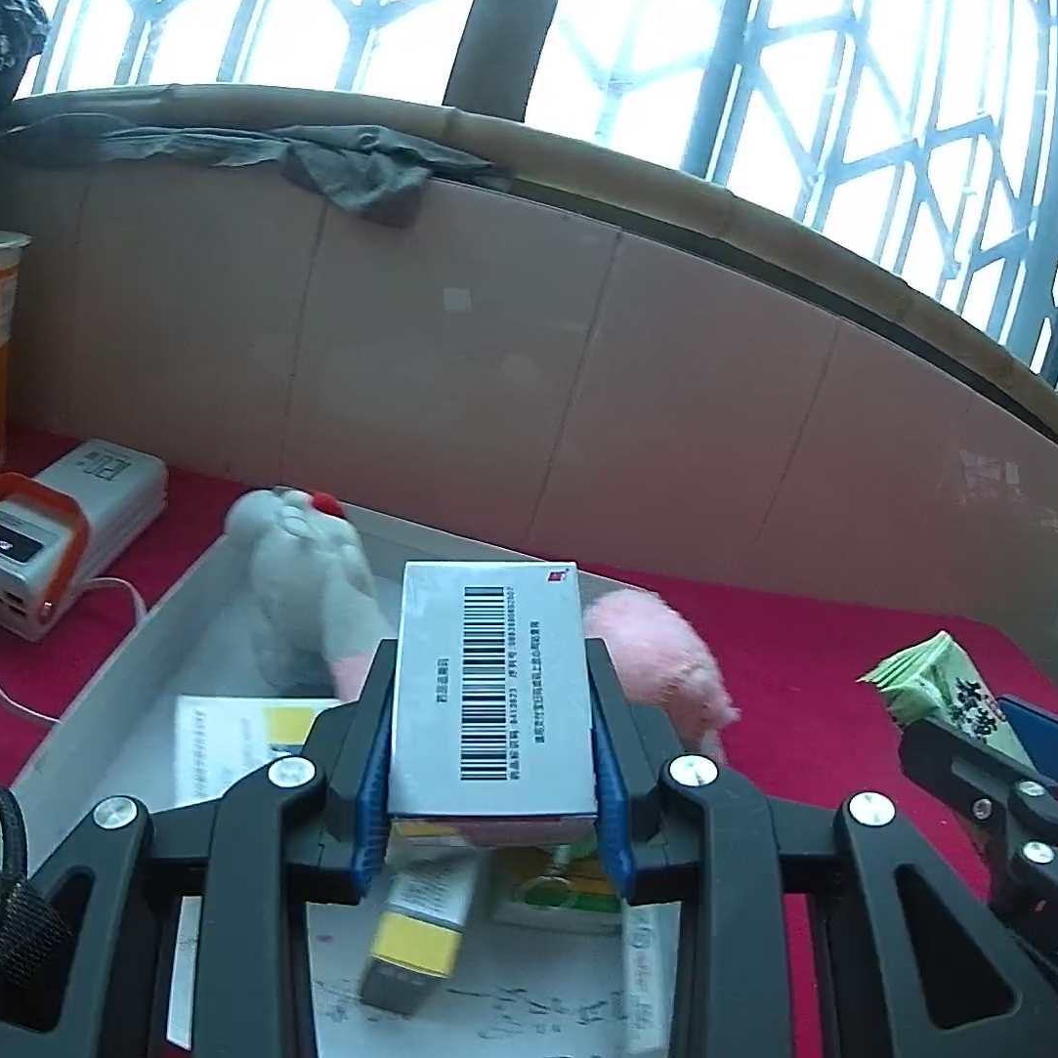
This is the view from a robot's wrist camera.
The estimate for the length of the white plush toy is 3 inches.
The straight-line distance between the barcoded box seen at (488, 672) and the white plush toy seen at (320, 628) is 6 inches.
